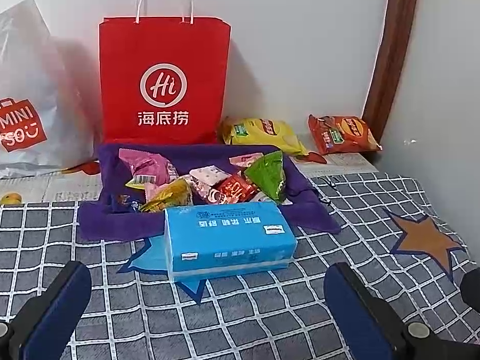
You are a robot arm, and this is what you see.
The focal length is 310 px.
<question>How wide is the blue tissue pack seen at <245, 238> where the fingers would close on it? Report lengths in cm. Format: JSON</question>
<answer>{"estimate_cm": 9}</answer>
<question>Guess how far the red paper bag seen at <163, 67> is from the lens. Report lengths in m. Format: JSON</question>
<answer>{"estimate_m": 0.53}</answer>
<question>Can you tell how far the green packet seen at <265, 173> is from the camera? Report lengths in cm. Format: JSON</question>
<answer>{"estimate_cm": 49}</answer>
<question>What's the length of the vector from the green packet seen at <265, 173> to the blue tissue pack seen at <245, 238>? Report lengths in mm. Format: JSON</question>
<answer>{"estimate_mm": 154}</answer>
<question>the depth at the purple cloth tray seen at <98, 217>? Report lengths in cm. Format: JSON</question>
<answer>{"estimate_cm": 41}</answer>
